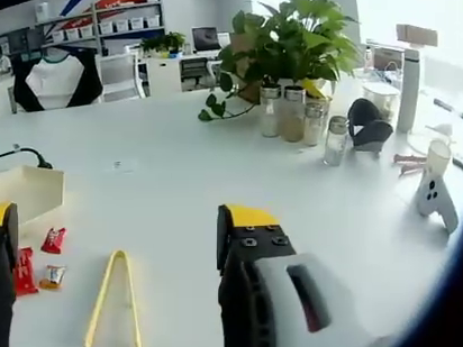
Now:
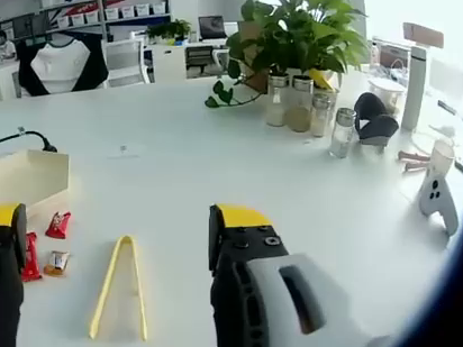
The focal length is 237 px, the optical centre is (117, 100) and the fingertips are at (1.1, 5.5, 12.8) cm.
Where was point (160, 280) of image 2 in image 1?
[153, 292]
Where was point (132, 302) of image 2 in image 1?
[126, 314]
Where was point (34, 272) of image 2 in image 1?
[30, 286]
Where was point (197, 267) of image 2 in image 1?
[192, 279]
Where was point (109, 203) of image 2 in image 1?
[103, 219]
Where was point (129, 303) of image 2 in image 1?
[123, 315]
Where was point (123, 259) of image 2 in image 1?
[117, 273]
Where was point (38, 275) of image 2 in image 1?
[34, 289]
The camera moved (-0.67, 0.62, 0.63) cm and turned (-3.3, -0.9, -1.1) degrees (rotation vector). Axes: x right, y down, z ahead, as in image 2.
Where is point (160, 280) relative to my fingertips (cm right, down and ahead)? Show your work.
Match in image 1: (153, 292)
Lens distortion: too large to triangulate
Estimated depth ≈ 19.6 cm
Right of the camera ≈ 4.6 cm
Down from the camera ≈ 19.2 cm
Offset = (right, down, depth) - fingertips = (4.6, 19.2, 19.6) - (1.1, 5.5, 12.8) = (3.5, 13.7, 6.8) cm
Would the fingertips close on that exact spot? no
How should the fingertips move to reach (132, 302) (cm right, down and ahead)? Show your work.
Match in image 1: (126, 314)
Lens distortion: too large to triangulate
Estimated depth ≈ 17.3 cm
Right of the camera ≈ 1.5 cm
Down from the camera ≈ 20.4 cm
Offset = (right, down, depth) - fingertips = (1.5, 20.4, 17.3) - (1.1, 5.5, 12.8) = (0.4, 14.9, 4.5) cm
Would the fingertips close on that exact spot? no
